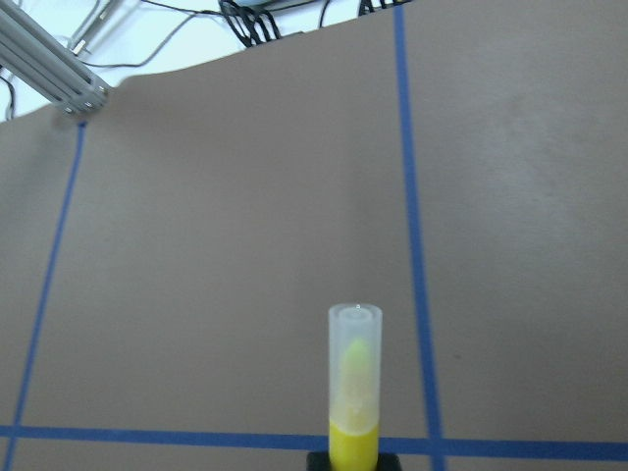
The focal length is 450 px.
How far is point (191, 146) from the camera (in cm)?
48.9
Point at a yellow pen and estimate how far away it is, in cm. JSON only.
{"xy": [354, 323], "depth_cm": 13.2}
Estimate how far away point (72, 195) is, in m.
0.532
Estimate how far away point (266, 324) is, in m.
0.376
